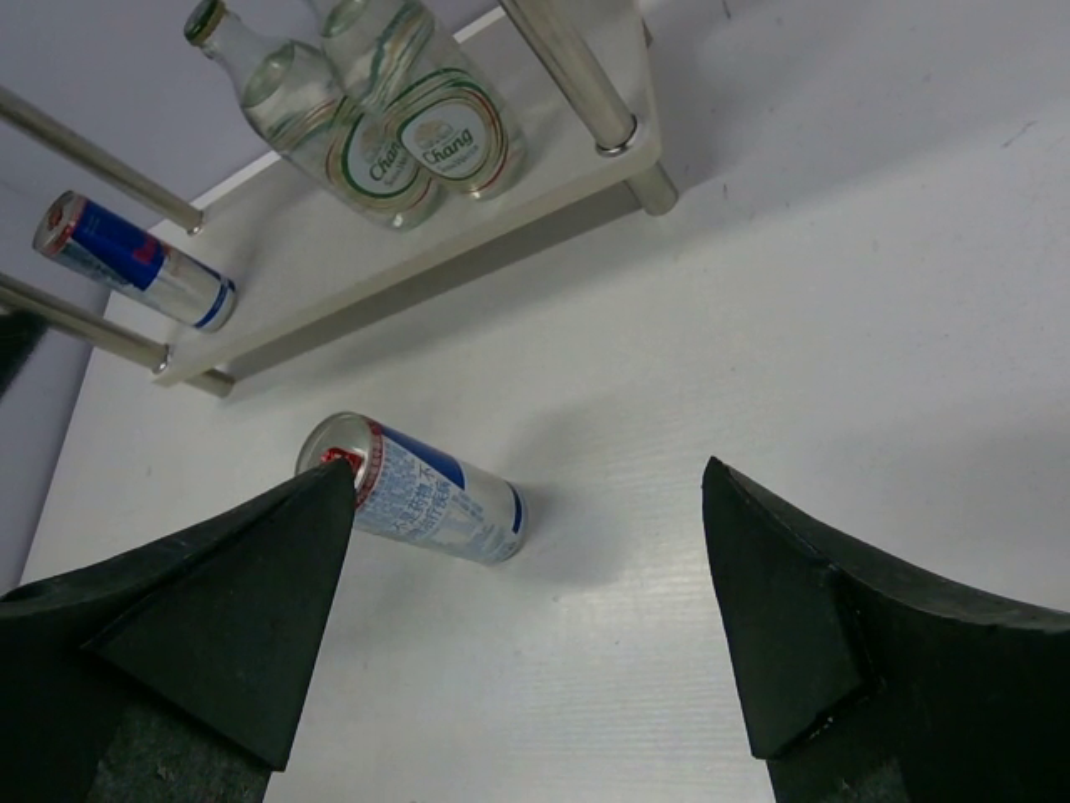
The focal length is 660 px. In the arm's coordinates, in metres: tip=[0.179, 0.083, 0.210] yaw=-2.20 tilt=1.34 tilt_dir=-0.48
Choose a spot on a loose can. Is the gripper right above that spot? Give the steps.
Loose can: pixel (427, 491)
Going straight down, the gripper lands at: (775, 590)
Gap right in the picture ≈ -0.140 m
Gap up in the picture ≈ 0.046 m
Picture right, in the arm's axes = (cos(yaw), sin(yaw)) = (cos(-2.20), sin(-2.20)) = (-0.589, -0.808)
Picture up, in the arm's axes = (-sin(yaw), cos(yaw)) = (0.808, -0.589)
Move = gap right · picture right + gap up · picture up = -0.140 · (-0.589, -0.808) + 0.046 · (0.808, -0.589) = (0.120, 0.086) m
New position = tip + move = (0.179, 0.083) + (0.120, 0.086) = (0.299, 0.169) m
Distance to move = √(0.120² + 0.086²) = 0.148 m
Lined up (within 0.02 m)? 0.148 ≥ 0.02, so no
